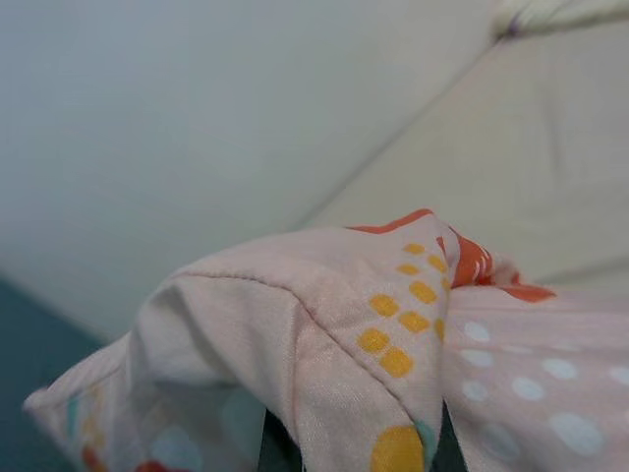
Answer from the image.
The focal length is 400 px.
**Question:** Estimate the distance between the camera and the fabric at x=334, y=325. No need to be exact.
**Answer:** around 0.07 m

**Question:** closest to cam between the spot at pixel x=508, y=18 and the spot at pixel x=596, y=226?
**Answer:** the spot at pixel x=596, y=226

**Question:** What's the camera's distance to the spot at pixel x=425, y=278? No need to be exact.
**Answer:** around 0.09 m

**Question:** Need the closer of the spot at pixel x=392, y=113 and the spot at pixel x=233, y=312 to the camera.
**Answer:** the spot at pixel x=233, y=312

